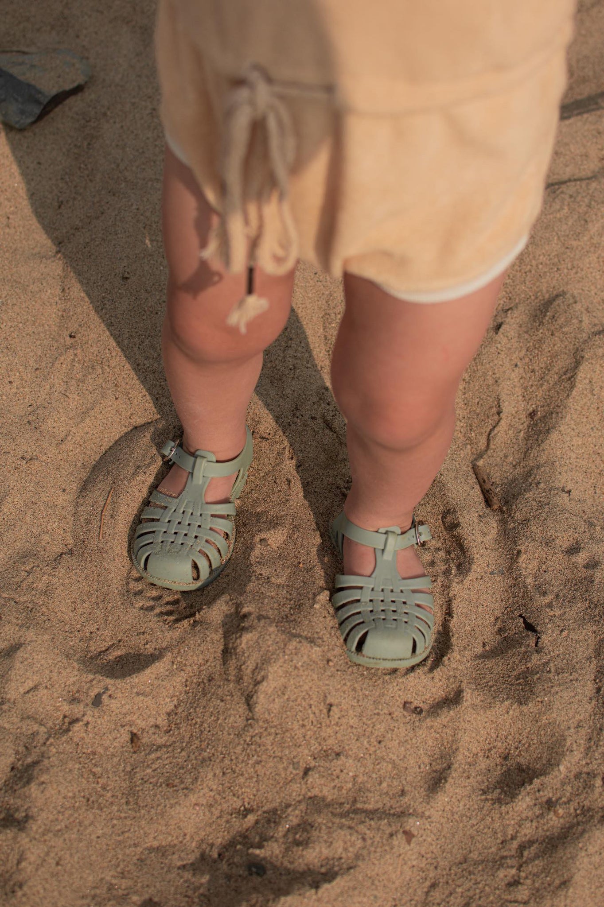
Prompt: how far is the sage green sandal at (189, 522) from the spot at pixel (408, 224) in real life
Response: roughly 11.9 inches

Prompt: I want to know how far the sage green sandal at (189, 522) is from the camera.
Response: roughly 26.6 inches

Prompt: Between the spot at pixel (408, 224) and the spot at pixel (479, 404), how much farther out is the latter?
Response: roughly 13.1 inches

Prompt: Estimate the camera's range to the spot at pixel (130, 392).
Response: roughly 30.1 inches

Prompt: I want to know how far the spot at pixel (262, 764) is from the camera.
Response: roughly 23.2 inches

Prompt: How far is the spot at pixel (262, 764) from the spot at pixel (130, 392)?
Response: roughly 12.5 inches

